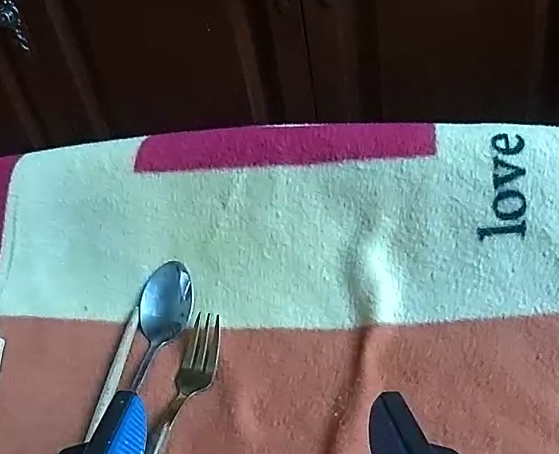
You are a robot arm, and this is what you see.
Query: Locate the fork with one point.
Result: (196, 363)
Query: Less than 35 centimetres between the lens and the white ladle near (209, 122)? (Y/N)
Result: white ladle not found
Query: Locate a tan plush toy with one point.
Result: no tan plush toy in view
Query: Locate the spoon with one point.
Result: (164, 311)
